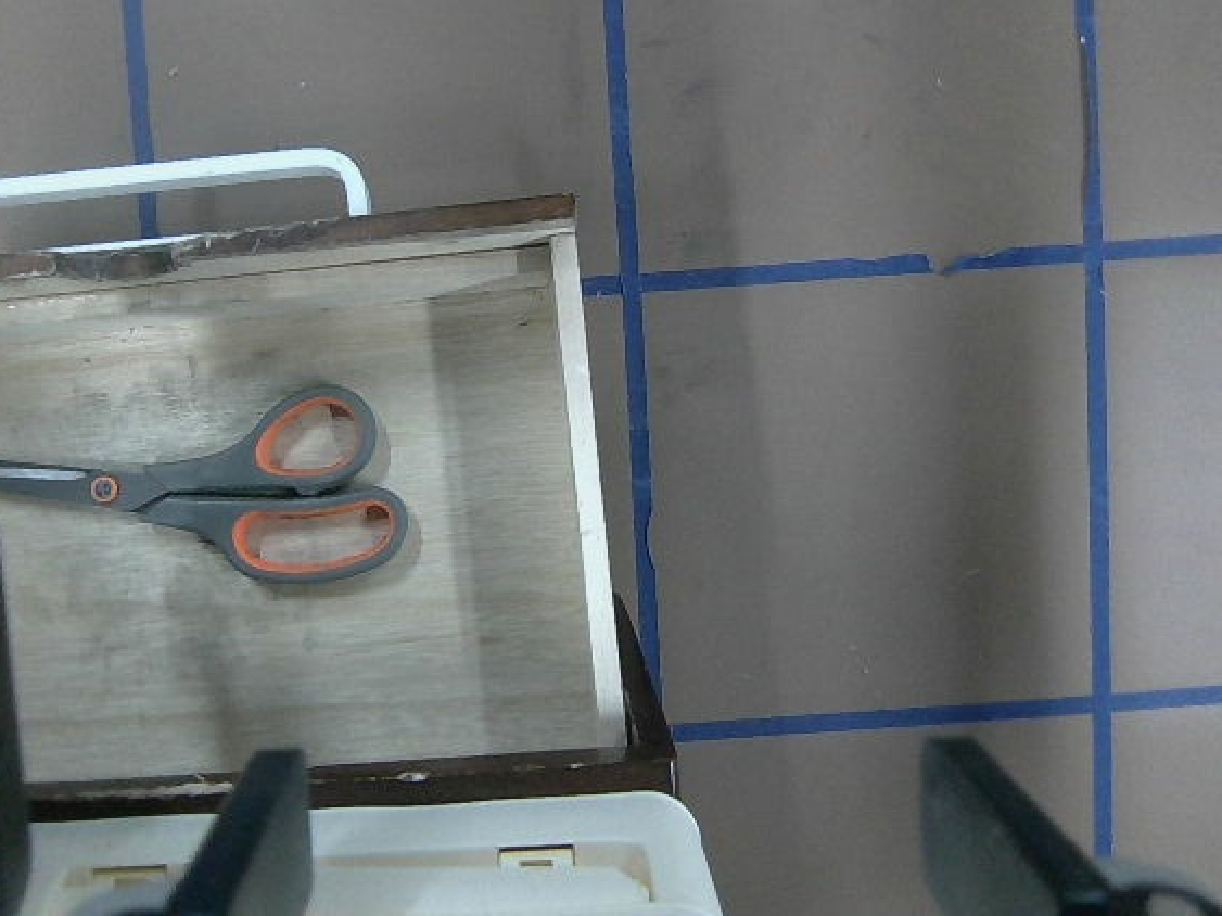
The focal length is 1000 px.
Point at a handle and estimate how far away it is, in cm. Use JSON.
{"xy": [307, 537], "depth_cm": 41.3}
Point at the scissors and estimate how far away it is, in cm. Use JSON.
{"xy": [270, 498], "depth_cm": 40.8}
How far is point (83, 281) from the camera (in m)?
0.366
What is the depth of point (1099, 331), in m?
0.526
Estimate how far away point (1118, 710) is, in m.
0.541
